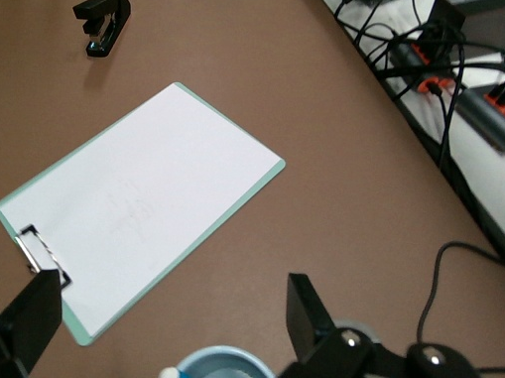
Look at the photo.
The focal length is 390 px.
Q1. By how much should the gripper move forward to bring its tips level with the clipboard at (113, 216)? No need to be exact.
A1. Around 12 inches.

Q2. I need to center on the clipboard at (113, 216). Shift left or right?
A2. Left.

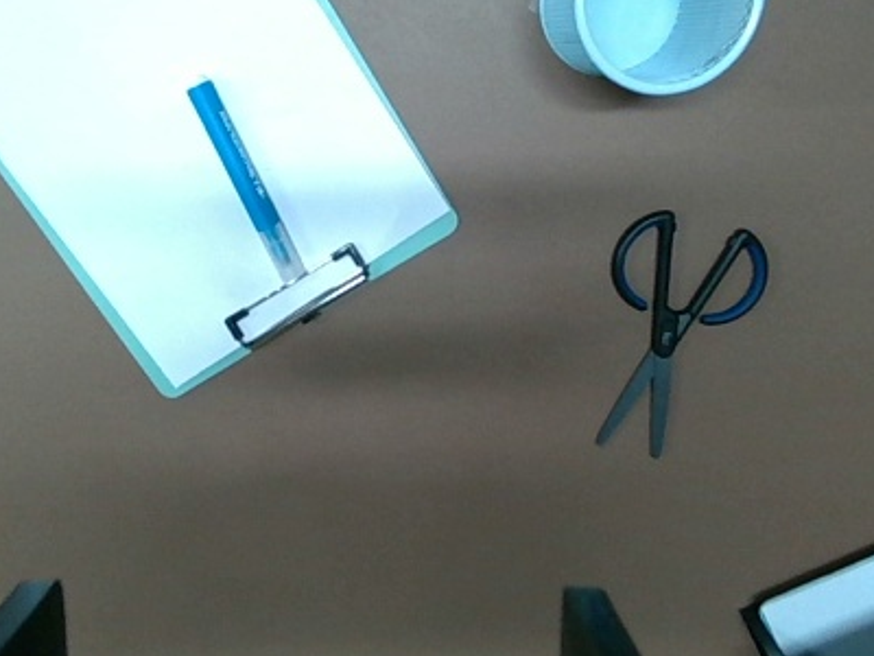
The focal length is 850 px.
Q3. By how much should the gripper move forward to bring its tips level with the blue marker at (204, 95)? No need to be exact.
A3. Around 13 inches.

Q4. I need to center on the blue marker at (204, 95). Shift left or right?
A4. Left.

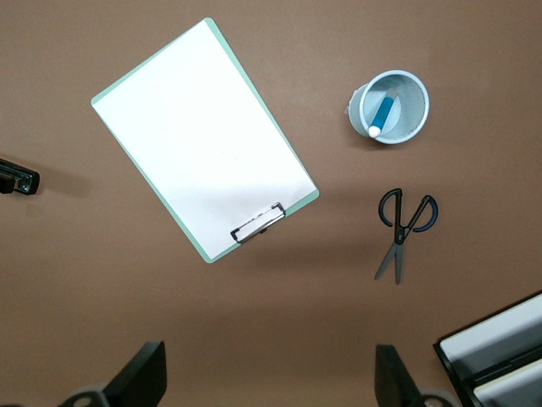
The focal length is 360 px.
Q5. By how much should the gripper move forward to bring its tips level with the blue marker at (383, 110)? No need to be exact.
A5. Around 13 inches.

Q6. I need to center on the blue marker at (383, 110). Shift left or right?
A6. Right.

